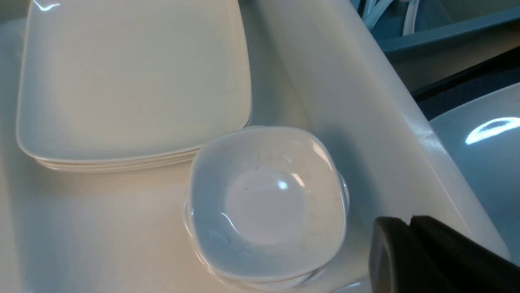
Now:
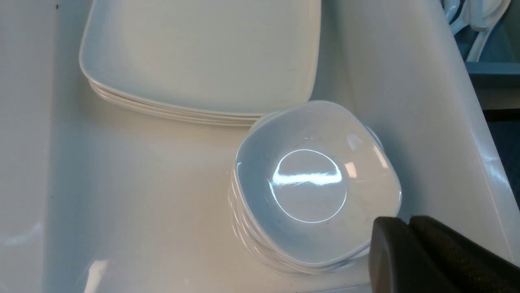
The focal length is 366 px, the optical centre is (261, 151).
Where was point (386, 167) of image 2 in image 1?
[332, 170]
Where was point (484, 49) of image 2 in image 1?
[418, 16]
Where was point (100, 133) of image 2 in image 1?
[59, 203]
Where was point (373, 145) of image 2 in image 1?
[317, 151]
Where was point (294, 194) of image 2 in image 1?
[251, 219]
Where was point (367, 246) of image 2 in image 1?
[329, 254]
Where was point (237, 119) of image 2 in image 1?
[185, 156]
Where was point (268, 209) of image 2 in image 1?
[226, 243]
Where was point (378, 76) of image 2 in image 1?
[311, 77]
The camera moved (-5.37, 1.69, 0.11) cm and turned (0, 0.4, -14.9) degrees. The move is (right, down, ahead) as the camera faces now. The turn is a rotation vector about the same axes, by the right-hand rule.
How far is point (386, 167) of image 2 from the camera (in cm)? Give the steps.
In image 1: (332, 170)
Lens distortion: small
Corrected for the turn = (332, 170) rotated by (0, -0.4, 14.9) degrees = (322, 187)
Disparity in x = 322 - 386 = -64 px
Pixels from centre = 322 - 261 = 61 px
Depth = (focal length * move right - pixels from centre * move ahead) / disparity = (366 * (-5.37) - 61 * 0.11) / (-64) = (-1965.42 - 6.71) / (-64) = -1972.13 / (-64) = 30.8 cm
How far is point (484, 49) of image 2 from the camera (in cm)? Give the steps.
In image 1: (418, 16)
Lens distortion: small
Corrected for the turn = (418, 16) rotated by (0, -0.4, 14.9) degrees = (444, 61)
Disparity in x = 444 - 484 = -40 px
Pixels from centre = 444 - 261 = 183 px
Depth = (focal length * move right - pixels from centre * move ahead) / disparity = (366 * (-5.37) - 183 * 0.11) / (-40) = (-1965.42 - 20.13) / (-40) = -1985.55 / (-40) = 49.6 cm
